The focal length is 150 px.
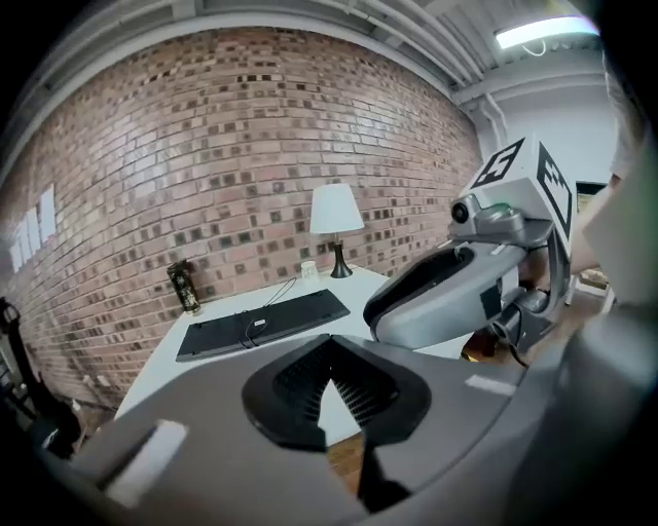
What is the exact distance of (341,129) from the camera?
0.673 metres

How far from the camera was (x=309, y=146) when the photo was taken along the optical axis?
63.0 cm

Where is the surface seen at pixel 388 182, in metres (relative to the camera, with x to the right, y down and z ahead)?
(0.361, -0.471, 0.841)

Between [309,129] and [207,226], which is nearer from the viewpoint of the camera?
[207,226]

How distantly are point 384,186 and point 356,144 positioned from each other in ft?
0.938

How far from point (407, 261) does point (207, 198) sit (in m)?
1.183

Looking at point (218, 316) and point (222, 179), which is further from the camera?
point (222, 179)

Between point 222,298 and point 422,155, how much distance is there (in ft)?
5.125

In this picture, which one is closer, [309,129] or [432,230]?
[309,129]

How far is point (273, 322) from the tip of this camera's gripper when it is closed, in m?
0.302

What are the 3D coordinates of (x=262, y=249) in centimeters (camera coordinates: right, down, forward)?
(-27.8, -4.9, 63.3)

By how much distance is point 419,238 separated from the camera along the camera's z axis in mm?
1037

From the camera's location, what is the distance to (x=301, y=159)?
0.628m

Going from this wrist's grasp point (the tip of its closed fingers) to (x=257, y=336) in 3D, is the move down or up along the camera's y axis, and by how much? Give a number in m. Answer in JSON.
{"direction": "down", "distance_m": 0.118}

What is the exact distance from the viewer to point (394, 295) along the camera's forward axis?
12.1 cm

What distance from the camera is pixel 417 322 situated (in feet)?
0.233

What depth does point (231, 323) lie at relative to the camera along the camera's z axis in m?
0.352

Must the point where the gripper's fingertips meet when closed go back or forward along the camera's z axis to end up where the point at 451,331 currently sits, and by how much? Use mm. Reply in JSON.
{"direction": "back", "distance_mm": 42}

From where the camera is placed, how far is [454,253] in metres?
0.105

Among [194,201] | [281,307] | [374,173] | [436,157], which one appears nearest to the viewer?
[281,307]

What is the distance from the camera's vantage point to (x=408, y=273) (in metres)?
0.129

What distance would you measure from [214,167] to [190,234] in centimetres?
28.8

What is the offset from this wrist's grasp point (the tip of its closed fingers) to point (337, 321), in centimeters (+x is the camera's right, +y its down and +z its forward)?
(1.6, 9.7, 25.9)

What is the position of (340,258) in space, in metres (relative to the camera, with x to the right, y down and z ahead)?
(0.055, -0.010, 0.656)

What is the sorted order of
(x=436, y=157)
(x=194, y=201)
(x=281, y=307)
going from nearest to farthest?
(x=281, y=307), (x=194, y=201), (x=436, y=157)

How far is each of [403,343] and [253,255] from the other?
0.656 m

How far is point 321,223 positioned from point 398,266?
2.220ft
